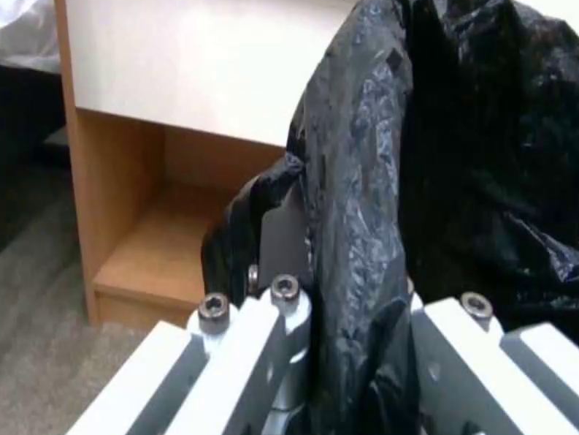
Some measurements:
Tell me which of the black bag near (447, 161) and the point at (394, 335) sits nearer to the lens.
That would be the point at (394, 335).
Where along the depth axis is the point at (568, 1), counting from the camera? A rough figure will do.
Approximately 712 millimetres.
Would you say the point at (22, 409) lies more than 800 millimetres from where the camera is? True or false?
false
Give me the depth of the point at (96, 232). A rough figure will do.
536 millimetres or so.
What's the depth to the point at (246, 365)? A rough figure will do.
I'd estimate 75 millimetres.
Estimate the distance from the camera to the point at (77, 36). A rough figure will do.
Roughly 408 millimetres from the viewpoint.
The point at (450, 233) is how far from the camera? A rough figure will do.
The camera is 204 millimetres from the point at (450, 233).
Estimate the distance that separates the point at (77, 36) and the black bag near (447, 161). A rough figure will do.
Around 422 millimetres.
